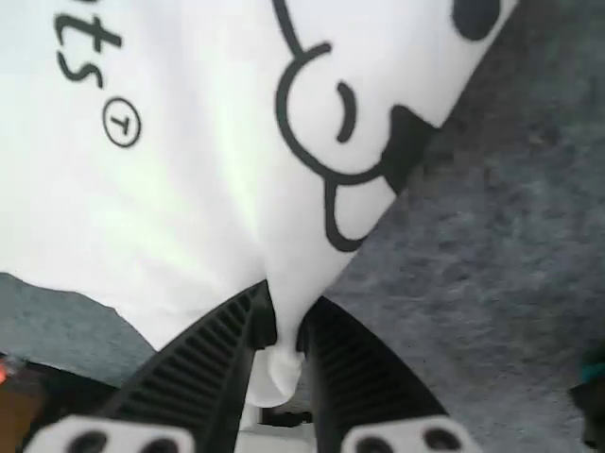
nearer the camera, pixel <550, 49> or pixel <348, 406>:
pixel <348, 406>
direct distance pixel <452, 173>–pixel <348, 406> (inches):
3.7
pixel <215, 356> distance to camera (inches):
3.8
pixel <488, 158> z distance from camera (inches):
5.6
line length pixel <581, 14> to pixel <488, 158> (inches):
1.8
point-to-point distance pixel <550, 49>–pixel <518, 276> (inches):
3.7
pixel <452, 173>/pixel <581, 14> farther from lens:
pixel <452, 173>
